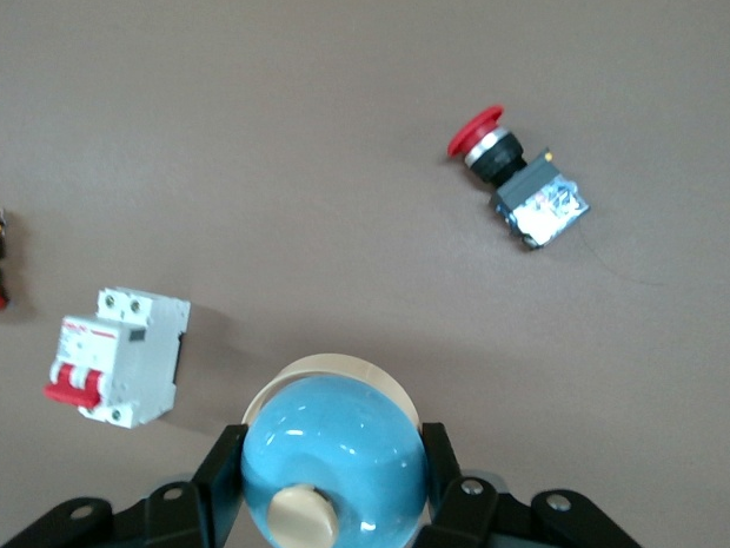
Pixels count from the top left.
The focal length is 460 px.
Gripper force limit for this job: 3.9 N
### How far does the surface at 223,501 lie from the point of view of this shot? Reply in plain English.
In this image, the depth of the surface at 223,501 is roughly 126 millimeters.

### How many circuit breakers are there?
One

### Would you say the bell located at 333,453 sits under 150 millimeters away from the camera?
Yep

### I need the actual distance from the surface at 223,501 to the bell located at 333,453, not the on-screen one. Reply in plain English.
Taking depth into account, the surface at 223,501 and the bell located at 333,453 are 36 millimeters apart.

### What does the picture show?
A black gripper is around a shiny blue dome with a cream knob and rim, with a white circuit breaker, a red push button and a partly visible object at the left edge on a plain grey-brown surface.

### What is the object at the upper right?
A red mushroom-head push button

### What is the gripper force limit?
3.9 N

